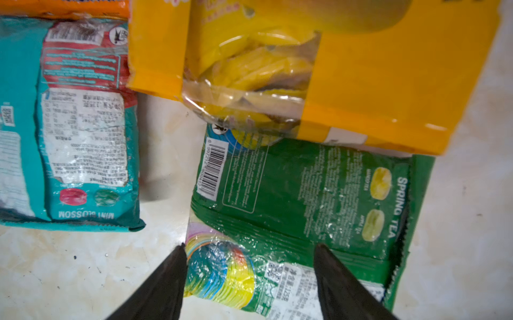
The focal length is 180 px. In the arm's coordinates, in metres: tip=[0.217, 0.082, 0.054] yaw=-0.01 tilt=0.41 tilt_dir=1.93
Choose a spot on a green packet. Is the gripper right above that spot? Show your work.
Green packet: pixel (284, 195)
Spot straight below the gripper: (251, 236)
Offset right in the picture ≈ 0.020 m
Offset up in the picture ≈ 0.025 m
Picture right, in the arm's axes = (cos(yaw), sin(yaw)) = (cos(-0.01), sin(-0.01)) = (1.000, -0.010)
Picture up, in the arm's axes = (-sin(yaw), cos(yaw)) = (0.010, 1.000)
Move = offset right * picture right + offset up * picture up = 0.020 * (1.000, -0.010) + 0.025 * (0.010, 1.000) = (0.020, 0.025) m
Goal = tip + move = (0.217, 0.082) + (0.020, 0.025) = (0.237, 0.107) m
Length of the move = sqrt(0.020^2 + 0.025^2) = 0.032 m
Lined up (within 0.02 m)? 0.032 >= 0.02, so no
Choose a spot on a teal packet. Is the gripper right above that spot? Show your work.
Teal packet: pixel (70, 136)
Spot straight below the gripper: (251, 236)
Offset right in the picture ≈ -0.113 m
Offset up in the picture ≈ 0.059 m
Picture right, in the arm's axes = (cos(yaw), sin(yaw)) = (cos(-0.01), sin(-0.01)) = (1.000, -0.010)
Picture up, in the arm's axes = (-sin(yaw), cos(yaw)) = (0.010, 1.000)
Move = offset right * picture right + offset up * picture up = -0.113 * (1.000, -0.010) + 0.059 * (0.010, 1.000) = (-0.112, 0.060) m
Goal = tip + move = (0.217, 0.082) + (-0.112, 0.060) = (0.105, 0.142) m
Length of the move = sqrt((-0.112)^2 + 0.060^2) = 0.127 m
Lined up (within 0.02 m)? 0.127 >= 0.02, so no
